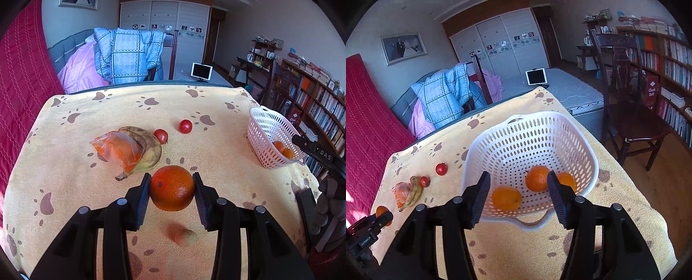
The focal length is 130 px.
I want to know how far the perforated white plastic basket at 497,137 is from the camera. 239 mm
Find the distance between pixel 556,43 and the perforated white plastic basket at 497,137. 5704 mm
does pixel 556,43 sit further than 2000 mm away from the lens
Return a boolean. true
